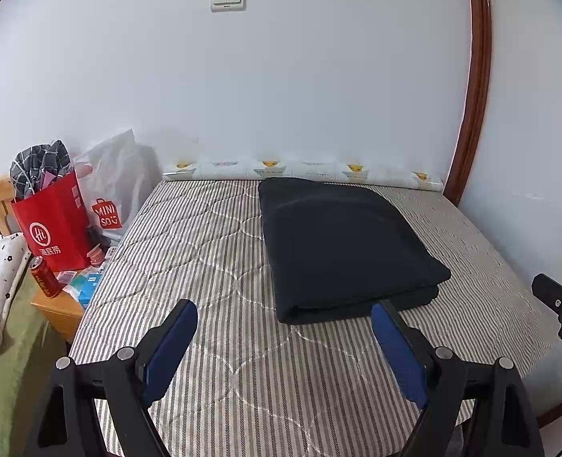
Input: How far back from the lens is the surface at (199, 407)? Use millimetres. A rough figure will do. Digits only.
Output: 212
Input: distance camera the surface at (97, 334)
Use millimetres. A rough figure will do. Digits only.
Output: 261
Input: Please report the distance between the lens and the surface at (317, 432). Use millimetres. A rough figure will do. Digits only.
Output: 197
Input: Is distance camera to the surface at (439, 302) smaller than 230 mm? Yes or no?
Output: No.
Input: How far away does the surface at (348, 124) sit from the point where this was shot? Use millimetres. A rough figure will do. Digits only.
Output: 637
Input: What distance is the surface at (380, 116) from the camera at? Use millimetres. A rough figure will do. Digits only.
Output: 621
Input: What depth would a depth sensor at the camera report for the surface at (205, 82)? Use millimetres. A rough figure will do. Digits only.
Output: 546
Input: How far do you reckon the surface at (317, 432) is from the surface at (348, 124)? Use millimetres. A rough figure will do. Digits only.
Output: 695
